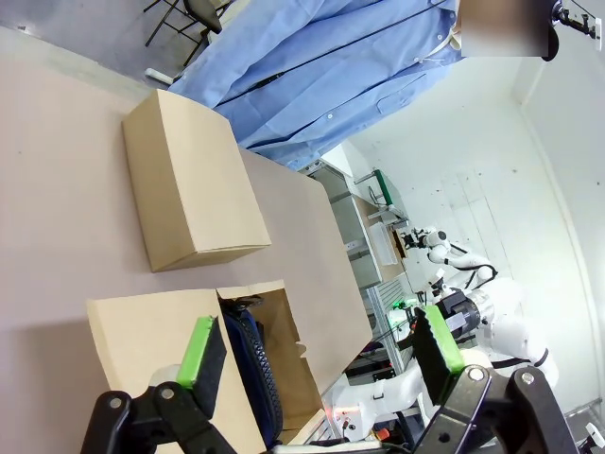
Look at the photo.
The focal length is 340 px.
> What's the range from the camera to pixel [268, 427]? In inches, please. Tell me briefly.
The camera is separated from pixel [268, 427] by 15.8 inches.
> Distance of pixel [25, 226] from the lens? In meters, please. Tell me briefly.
Seen from the camera, pixel [25, 226] lies at a depth of 0.280 meters.
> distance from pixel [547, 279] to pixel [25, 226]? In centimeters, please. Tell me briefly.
Straight-line distance, pixel [547, 279] to pixel [25, 226]: 368.2 centimeters.
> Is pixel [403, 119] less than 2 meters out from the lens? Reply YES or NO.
NO
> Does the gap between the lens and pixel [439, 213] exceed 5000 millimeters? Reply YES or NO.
NO
